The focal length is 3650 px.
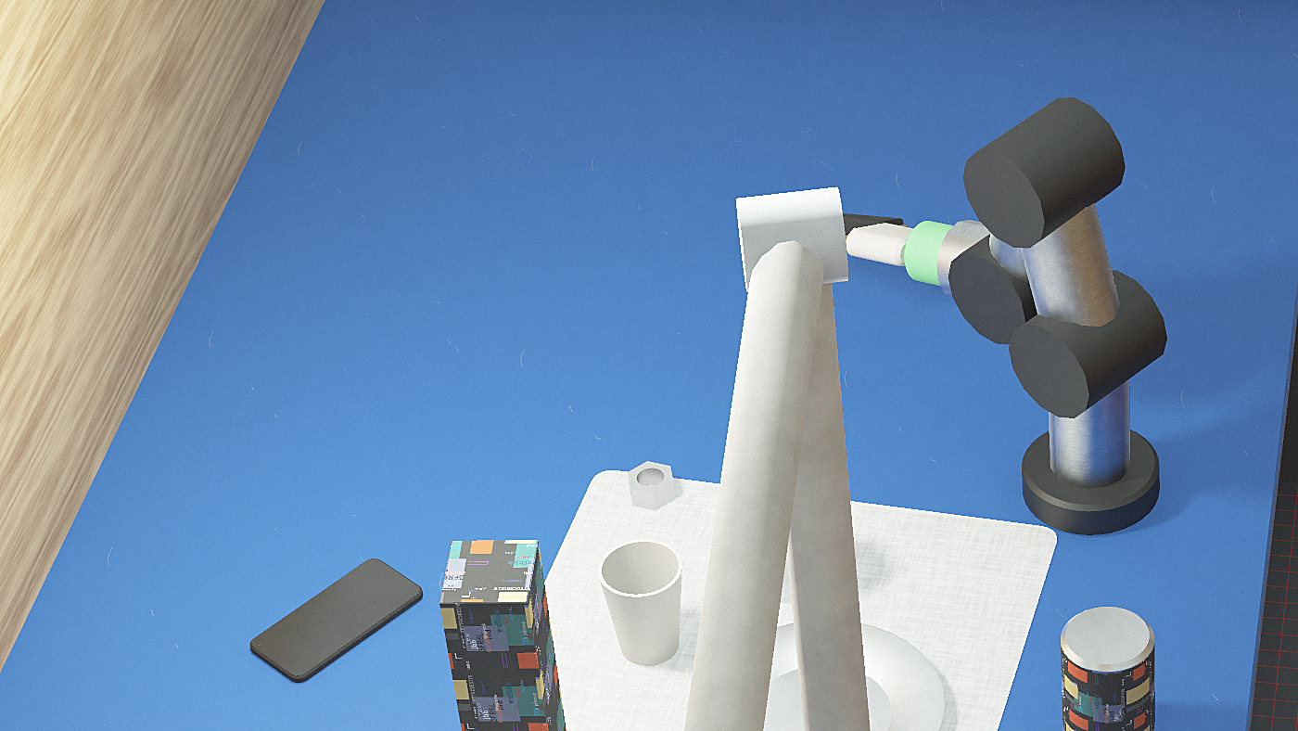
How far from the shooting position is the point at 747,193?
3.570 metres

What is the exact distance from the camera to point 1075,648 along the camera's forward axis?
288.1 centimetres

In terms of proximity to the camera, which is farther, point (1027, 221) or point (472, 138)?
point (472, 138)

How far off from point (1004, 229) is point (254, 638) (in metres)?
0.729

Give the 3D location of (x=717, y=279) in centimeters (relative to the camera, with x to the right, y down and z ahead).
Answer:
(6.5, -8.1, 346.8)

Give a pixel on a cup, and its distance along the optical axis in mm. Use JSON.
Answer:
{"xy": [643, 598], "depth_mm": 3006}

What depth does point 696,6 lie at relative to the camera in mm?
3832

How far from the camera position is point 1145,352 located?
10.050 feet

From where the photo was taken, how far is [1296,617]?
3.985 m

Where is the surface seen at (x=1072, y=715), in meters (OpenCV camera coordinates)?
(0.338, 0.280, 2.918)

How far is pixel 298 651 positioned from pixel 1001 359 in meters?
0.707

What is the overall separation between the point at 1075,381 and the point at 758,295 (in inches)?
30.66

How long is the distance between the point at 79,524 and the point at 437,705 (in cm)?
42.5

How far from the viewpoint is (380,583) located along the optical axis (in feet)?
10.393

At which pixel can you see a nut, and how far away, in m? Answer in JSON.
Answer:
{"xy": [650, 493], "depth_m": 3.207}

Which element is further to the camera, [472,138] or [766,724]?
[472,138]

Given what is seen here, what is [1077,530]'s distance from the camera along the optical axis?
3.138m

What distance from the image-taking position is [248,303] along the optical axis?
350.6cm

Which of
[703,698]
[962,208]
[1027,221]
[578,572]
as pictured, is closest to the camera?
[703,698]
